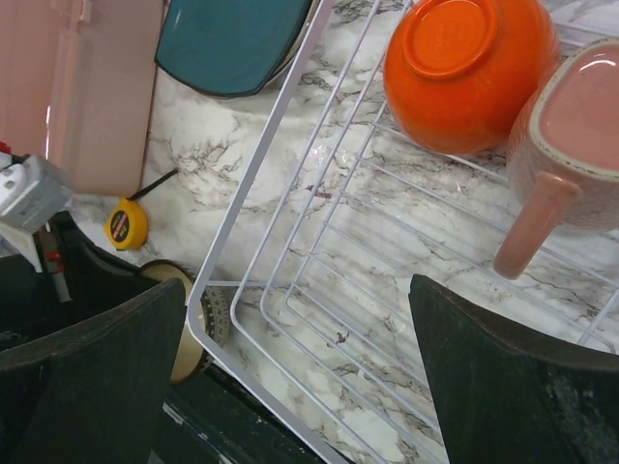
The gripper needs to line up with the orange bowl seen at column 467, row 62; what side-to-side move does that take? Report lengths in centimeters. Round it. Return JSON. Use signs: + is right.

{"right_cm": 9}

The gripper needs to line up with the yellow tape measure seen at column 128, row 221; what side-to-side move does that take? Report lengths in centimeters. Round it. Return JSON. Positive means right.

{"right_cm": -22}

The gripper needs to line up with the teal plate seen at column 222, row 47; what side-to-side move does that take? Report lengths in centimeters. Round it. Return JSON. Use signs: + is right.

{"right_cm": -8}

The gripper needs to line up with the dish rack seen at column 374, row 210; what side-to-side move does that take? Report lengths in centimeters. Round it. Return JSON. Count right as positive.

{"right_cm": 6}

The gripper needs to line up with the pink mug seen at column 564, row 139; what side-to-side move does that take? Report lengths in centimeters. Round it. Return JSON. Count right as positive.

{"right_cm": 10}

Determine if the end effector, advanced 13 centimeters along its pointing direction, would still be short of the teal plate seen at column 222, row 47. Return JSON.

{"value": true}

